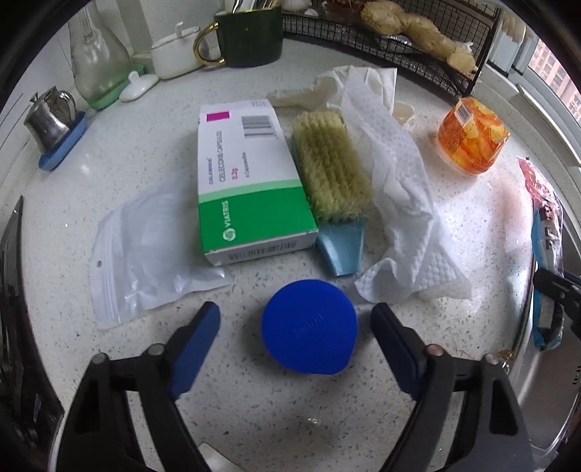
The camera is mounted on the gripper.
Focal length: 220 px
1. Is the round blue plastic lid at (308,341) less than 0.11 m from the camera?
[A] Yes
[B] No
A
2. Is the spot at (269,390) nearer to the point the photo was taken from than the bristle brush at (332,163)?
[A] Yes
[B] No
A
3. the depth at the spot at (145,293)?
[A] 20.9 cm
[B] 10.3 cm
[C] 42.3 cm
B
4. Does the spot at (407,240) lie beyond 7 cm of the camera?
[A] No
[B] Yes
B
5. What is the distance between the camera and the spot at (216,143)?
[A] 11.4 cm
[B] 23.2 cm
A
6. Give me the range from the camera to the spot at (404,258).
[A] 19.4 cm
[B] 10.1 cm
B
